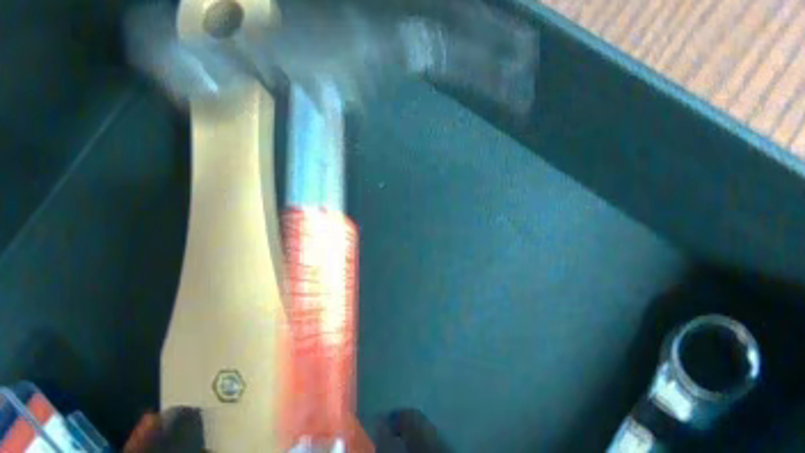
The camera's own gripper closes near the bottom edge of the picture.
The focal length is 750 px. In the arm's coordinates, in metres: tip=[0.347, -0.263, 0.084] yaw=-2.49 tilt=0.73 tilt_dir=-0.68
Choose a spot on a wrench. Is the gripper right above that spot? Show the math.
Wrench: at (710, 364)
Spot straight below the gripper: (366, 415)
Error right in the picture ~ 0.074 m
Error up in the picture ~ 0.011 m
Picture right, in the arm's axes = (cos(yaw), sin(yaw)) = (cos(-2.49), sin(-2.49)) = (-0.795, -0.606)
Picture up, in the arm's axes = (-sin(yaw), cos(yaw)) = (0.606, -0.795)
Move = error right * picture right + error up * picture up = 0.074 * (-0.795, -0.606) + 0.011 * (0.606, -0.795) = (-0.052, -0.054) m
New position = tip + move = (0.347, -0.263) + (-0.052, -0.054) = (0.295, -0.317) m
Distance to move = sqrt((-0.052)**2 + (-0.054)**2) = 0.075 m
Lined up (within 0.02 m)? 0.075 >= 0.02, so no
